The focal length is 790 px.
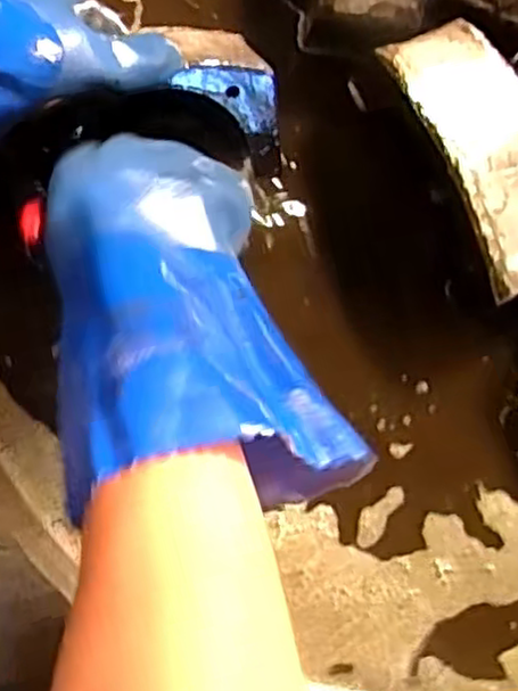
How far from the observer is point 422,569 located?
481 mm

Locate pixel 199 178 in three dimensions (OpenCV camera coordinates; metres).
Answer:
(-0.029, -0.082, 0.377)

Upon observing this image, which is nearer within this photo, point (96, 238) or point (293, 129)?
point (96, 238)

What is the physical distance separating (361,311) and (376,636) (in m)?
0.183

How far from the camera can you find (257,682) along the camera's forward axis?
242 millimetres

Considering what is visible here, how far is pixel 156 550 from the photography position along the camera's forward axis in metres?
0.256

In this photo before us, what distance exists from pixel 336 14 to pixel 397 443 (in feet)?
0.844

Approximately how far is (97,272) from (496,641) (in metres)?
0.318

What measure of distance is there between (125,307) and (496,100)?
0.264 metres

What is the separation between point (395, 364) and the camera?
1.622ft

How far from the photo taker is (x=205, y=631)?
246 millimetres

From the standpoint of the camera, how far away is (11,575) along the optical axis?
72.3cm

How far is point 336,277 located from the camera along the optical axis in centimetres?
49.8

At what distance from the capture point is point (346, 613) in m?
0.472

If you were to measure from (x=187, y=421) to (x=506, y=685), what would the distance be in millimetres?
298

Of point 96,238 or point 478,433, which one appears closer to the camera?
point 96,238

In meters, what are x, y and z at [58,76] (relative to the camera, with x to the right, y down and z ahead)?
(-0.095, -0.128, 0.352)

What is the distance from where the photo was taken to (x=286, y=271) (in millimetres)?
486

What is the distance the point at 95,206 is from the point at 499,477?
0.953 feet

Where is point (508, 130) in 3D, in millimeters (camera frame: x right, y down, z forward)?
(135, -120, 445)
